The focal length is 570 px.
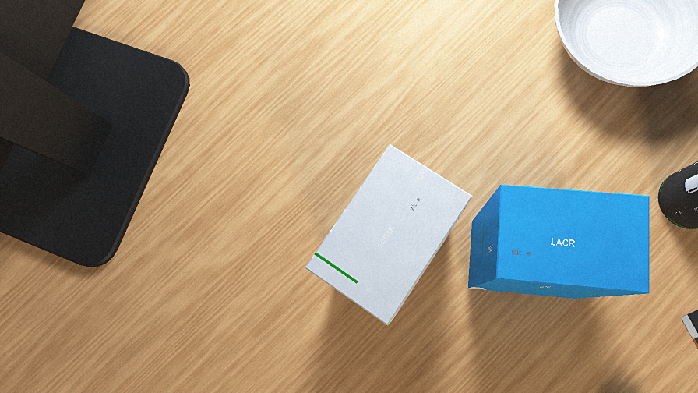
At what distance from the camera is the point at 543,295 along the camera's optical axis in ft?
1.625

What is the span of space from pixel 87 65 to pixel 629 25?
537 mm

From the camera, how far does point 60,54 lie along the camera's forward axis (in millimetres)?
586

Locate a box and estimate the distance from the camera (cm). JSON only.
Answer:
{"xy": [389, 234], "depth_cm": 36.0}

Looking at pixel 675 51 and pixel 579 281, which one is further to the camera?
pixel 675 51

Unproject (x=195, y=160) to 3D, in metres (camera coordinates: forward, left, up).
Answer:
(0.560, 0.152, 0.036)

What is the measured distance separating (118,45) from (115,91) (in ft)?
0.164

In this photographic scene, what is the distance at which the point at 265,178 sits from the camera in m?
0.550

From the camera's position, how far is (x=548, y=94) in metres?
0.541

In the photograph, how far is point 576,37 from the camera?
0.541 meters

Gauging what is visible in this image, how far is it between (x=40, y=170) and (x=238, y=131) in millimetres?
200

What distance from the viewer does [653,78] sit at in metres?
0.507

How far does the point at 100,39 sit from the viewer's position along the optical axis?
58.5 cm

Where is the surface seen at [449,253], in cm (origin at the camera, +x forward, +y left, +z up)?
(52.0, -9.2, -5.2)

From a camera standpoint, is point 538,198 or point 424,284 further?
point 424,284

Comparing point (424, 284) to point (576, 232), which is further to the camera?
point (424, 284)

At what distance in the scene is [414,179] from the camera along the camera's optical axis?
1.199 ft

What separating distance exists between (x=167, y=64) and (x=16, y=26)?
0.488 feet
